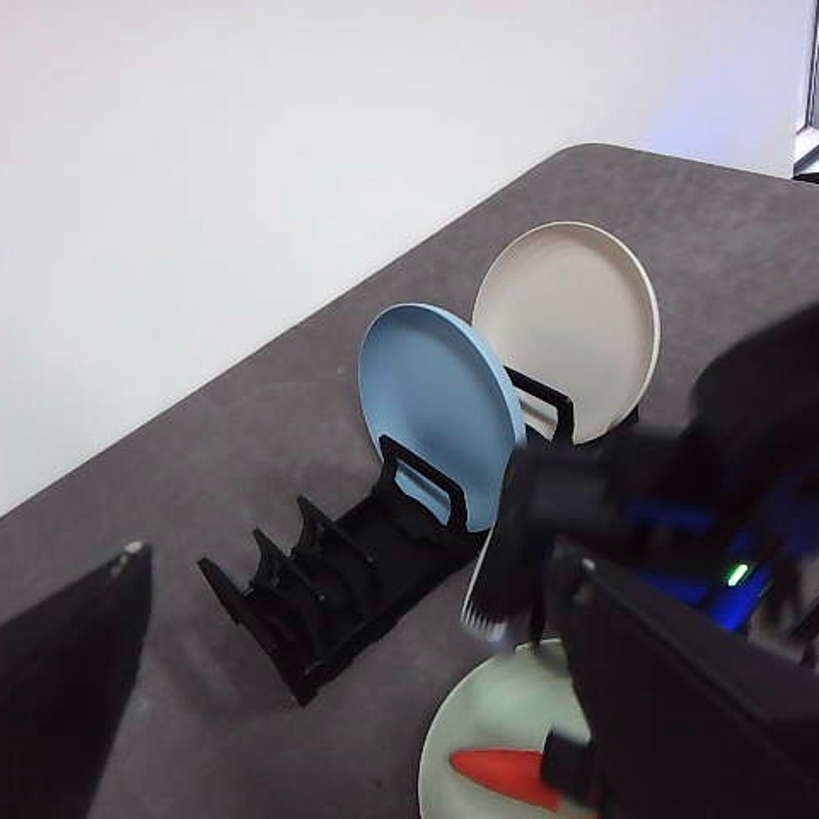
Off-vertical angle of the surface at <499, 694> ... 61 degrees
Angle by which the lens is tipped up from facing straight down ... 50 degrees
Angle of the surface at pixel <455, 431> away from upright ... 28 degrees
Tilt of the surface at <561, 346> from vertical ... 49 degrees
